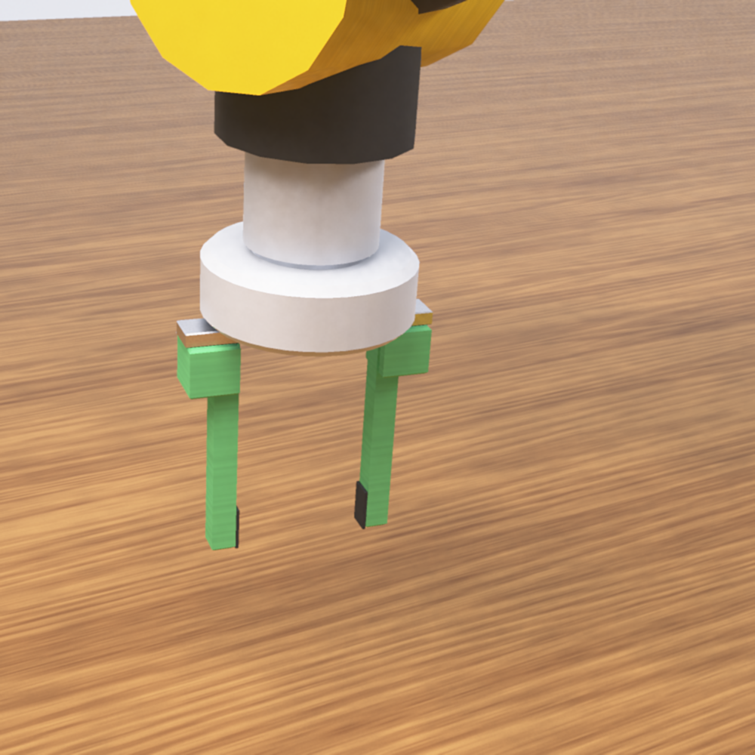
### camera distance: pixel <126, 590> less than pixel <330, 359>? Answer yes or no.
Yes.

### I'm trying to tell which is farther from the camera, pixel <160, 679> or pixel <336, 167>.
pixel <160, 679>

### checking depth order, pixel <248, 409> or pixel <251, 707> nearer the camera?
Should be pixel <251, 707>.

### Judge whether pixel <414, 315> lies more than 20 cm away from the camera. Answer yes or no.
Yes.

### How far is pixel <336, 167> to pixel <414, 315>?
~7.2 cm

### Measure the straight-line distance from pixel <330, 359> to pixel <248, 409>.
Just about 12.7 cm.

